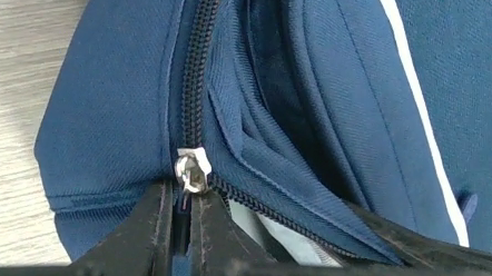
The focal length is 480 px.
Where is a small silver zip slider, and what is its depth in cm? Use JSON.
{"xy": [193, 173], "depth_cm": 12.7}
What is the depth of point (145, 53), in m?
0.137
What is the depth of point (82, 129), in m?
0.147
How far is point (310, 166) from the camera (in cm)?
17.5
